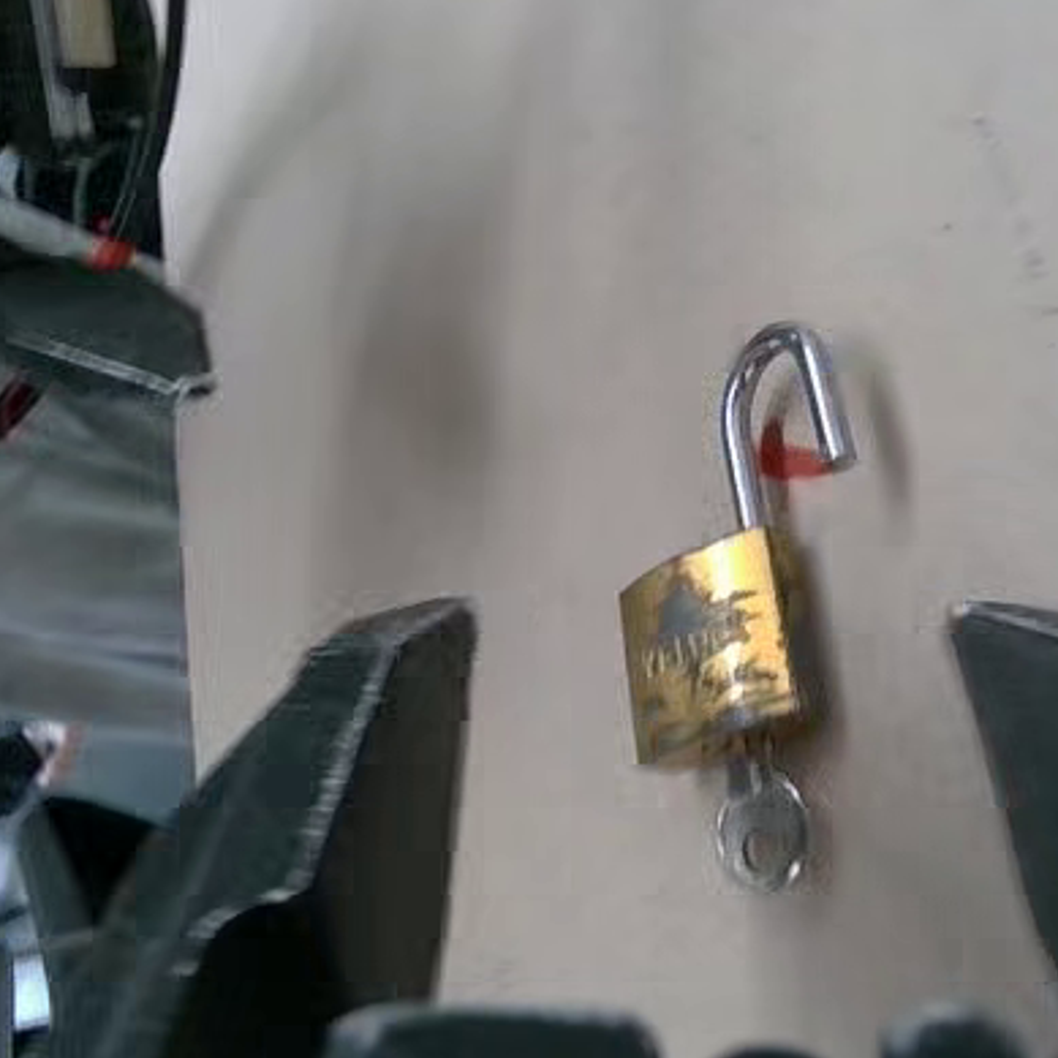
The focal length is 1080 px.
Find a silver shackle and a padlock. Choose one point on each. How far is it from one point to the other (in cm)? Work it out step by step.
Silver shackle: at (781, 338), depth ~ 12.8 cm
Padlock: at (708, 618), depth ~ 12.8 cm
Gap across the image ~ 3.5 cm
Depth gap = 12.8 - 12.8 = 0.0 cm
Distance = sqrt(gap across the image**2 + depth gap**2) = sqrt(3.5**2 + 0.0**2) = 3.5 cm
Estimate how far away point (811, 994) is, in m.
0.12
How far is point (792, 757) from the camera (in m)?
0.13
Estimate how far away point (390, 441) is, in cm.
21.8
